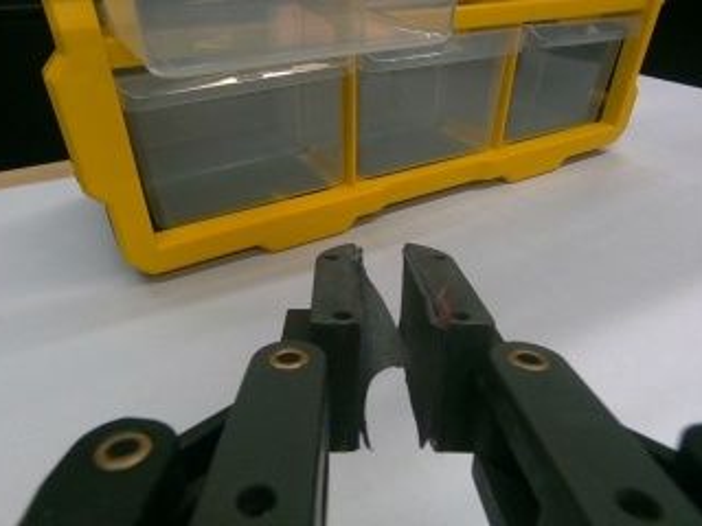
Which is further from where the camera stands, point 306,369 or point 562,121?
point 562,121

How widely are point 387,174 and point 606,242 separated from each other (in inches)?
5.46

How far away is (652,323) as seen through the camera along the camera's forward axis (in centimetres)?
22.8

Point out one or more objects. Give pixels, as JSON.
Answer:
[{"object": "pulled-out drawer", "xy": [275, 33]}]

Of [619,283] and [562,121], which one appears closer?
[619,283]

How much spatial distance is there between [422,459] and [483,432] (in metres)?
0.099

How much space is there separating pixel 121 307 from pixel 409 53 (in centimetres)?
20.4

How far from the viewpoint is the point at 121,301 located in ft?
0.781

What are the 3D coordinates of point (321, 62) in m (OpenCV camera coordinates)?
(-0.015, -0.102, 0.242)

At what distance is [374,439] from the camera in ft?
0.568

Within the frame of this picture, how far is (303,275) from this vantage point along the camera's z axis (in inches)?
10.21

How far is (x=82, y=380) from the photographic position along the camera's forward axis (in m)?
0.194

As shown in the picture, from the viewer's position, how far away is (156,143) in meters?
0.224

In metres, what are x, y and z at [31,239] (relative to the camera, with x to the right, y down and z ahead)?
(-0.199, -0.014, 0.288)

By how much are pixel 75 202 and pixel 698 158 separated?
0.494 meters

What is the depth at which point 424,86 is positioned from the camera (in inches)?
11.46

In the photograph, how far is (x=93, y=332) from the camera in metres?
0.218

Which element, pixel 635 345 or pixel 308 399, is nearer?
pixel 308 399
